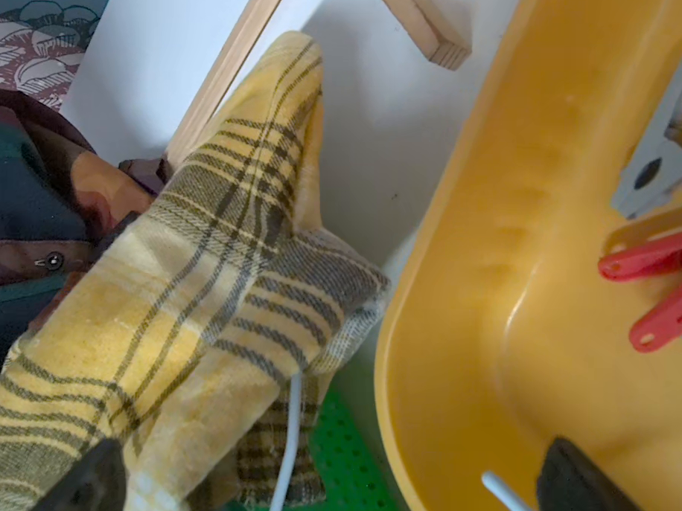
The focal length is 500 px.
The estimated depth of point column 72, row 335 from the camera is 0.183 m.
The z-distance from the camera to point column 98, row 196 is 0.391 m.
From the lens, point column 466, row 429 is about 0.198 m away.
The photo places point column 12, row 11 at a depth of 0.513 m.
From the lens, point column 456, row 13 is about 0.225 m away.
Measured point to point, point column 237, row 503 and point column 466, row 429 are 0.085 m apart.
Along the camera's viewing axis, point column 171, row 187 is 0.199 m out.
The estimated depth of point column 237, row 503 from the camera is 0.179 m.
